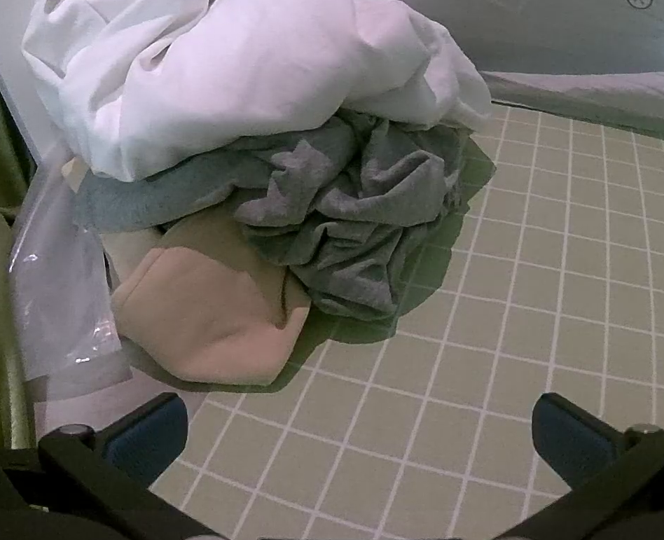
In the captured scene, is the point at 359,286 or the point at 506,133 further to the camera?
the point at 506,133

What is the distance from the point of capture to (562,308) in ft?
1.20

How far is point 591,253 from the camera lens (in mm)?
403

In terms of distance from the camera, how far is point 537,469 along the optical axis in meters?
0.28

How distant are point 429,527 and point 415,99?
0.26 metres

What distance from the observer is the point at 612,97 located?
53.6 cm

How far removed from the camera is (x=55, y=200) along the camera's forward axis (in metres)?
0.46

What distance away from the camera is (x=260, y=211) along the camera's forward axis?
12.67 inches

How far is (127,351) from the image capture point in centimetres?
39.0

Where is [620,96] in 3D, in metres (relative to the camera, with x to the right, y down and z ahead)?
(0.336, -0.205, 0.528)

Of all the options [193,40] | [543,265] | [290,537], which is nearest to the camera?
[290,537]

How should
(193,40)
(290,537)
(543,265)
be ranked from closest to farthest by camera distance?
(290,537)
(193,40)
(543,265)

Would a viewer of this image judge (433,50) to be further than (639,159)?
No

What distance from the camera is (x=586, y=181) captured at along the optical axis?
47.2 cm

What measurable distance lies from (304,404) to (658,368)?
0.25 m

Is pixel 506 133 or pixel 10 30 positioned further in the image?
pixel 506 133

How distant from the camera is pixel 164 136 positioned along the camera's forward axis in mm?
312

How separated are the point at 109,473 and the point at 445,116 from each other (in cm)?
32.3

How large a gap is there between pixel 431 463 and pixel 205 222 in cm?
21.6

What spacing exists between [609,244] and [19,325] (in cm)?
52.0

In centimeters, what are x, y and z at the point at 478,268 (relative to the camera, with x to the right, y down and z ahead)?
(11.6, -0.1, 40.7)

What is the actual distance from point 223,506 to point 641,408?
27.4cm

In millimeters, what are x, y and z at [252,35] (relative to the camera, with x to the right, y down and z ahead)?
(-52, -150, 312)
